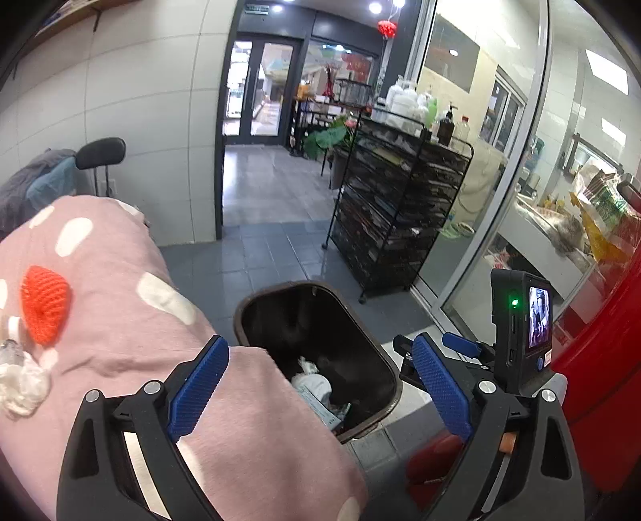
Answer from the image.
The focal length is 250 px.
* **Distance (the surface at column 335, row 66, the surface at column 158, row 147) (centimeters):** 393
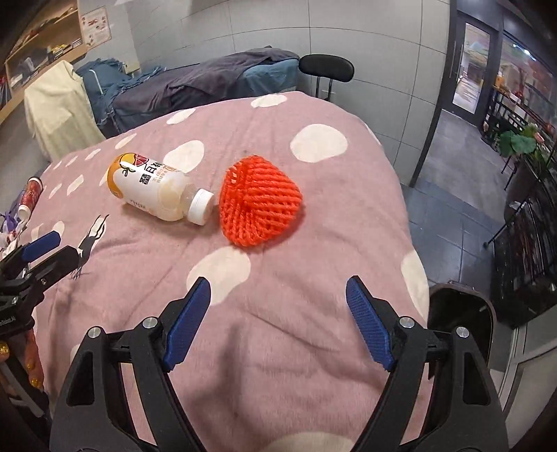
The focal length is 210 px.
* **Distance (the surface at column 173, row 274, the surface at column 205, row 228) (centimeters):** 7
